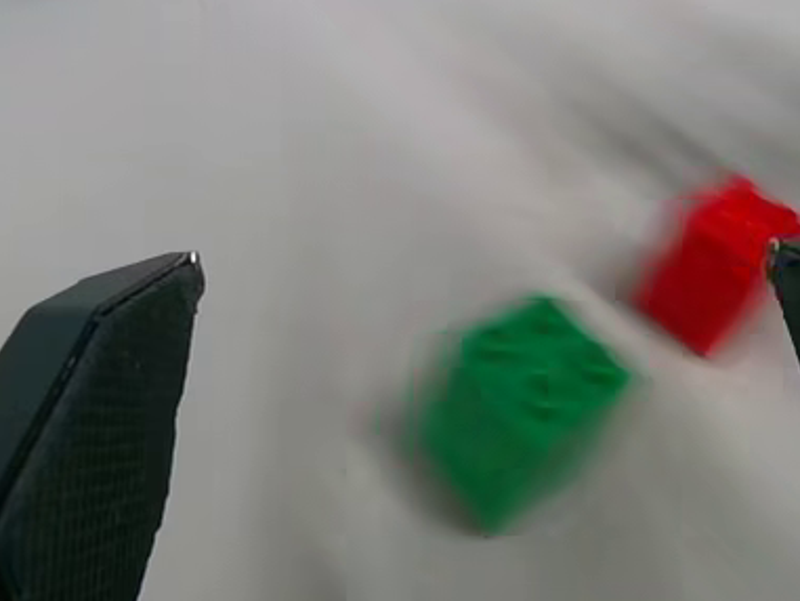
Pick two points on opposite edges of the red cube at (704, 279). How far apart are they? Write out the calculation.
Physical size ≈ 4.7 cm
Edge pixels: (666, 331), (765, 198)
Size in the image = √((765 − 666)² + (331 − 198)²) = 166 px
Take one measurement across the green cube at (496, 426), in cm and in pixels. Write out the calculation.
Physical size ≈ 4.7 cm
Edge pixels: (443, 480), (588, 335)
Size in the image = √((588 − 443)² + (480 − 335)²) = 205 px
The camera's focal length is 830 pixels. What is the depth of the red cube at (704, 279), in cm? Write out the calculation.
Distance = focal length × physical size / size in the image = 830 × 4.7 / 166 = 23.5 cm
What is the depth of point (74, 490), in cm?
6.7
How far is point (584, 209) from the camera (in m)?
0.282
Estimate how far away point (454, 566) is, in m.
0.176
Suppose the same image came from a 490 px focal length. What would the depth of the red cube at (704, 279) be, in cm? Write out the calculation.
Distance = focal length × physical size / size in the image = 490 × 4.7 / 166 = 13.9 cm
